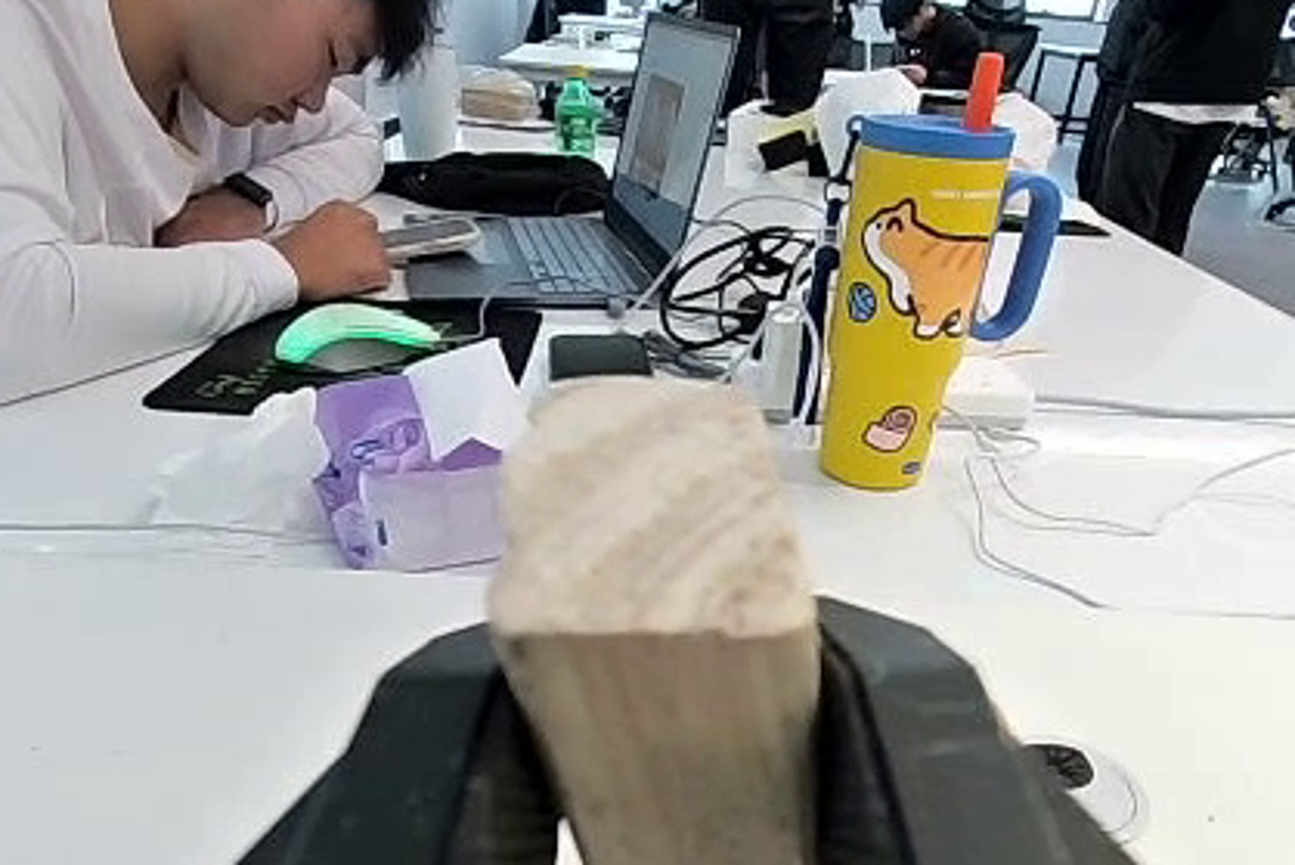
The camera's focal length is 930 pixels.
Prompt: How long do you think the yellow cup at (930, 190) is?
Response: 20.6 centimeters.

